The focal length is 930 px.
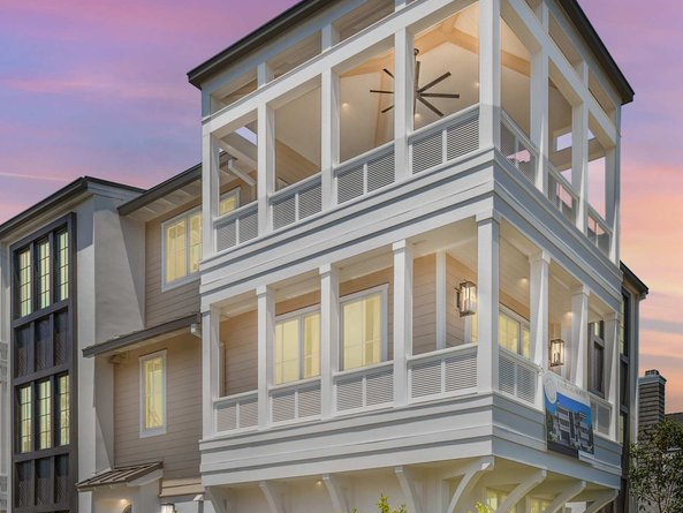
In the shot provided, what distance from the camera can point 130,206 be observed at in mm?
26390

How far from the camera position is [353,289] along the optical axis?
2010 centimetres

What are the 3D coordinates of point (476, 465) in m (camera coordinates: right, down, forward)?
(2.25, 3.48, 15.23)

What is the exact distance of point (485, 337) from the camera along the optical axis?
1527 centimetres

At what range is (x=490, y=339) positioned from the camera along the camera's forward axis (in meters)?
15.2

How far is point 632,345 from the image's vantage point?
2967 centimetres

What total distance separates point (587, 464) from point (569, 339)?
8.69 ft

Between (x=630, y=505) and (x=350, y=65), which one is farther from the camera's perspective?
(x=630, y=505)

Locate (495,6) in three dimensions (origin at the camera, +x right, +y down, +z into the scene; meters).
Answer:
(2.66, -4.26, 16.08)

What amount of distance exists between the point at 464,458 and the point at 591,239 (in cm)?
710

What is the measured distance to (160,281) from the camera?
87.1ft

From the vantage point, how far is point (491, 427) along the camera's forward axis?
1493 cm

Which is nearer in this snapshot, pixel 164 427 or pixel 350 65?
pixel 350 65

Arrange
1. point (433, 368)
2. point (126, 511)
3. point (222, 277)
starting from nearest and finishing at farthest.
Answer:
point (433, 368) < point (222, 277) < point (126, 511)

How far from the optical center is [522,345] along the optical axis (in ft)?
68.3

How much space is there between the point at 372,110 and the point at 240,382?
704 cm

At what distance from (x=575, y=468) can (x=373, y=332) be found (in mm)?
4991

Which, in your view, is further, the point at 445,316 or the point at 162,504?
the point at 162,504

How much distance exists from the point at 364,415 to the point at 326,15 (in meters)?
8.12

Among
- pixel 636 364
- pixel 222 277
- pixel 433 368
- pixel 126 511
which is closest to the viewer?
pixel 433 368

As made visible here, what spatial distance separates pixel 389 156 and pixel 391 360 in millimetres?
3983

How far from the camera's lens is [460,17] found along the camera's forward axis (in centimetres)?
1770

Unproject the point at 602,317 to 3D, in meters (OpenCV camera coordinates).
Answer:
(6.14, 1.42, 21.36)
